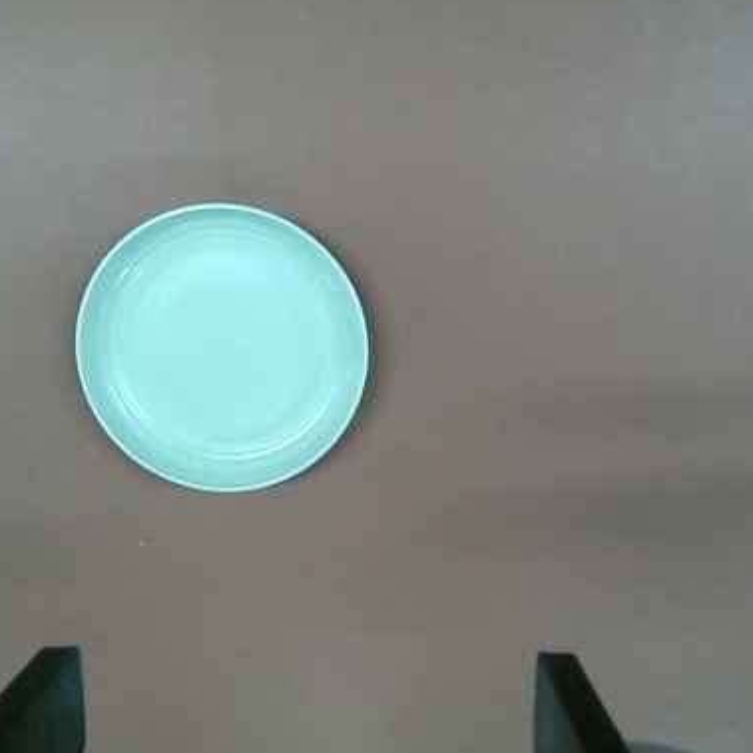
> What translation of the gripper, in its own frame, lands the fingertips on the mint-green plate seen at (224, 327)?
left by 86 millimeters, up by 59 millimeters, forward by 387 millimeters
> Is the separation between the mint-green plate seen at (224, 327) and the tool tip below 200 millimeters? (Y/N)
N
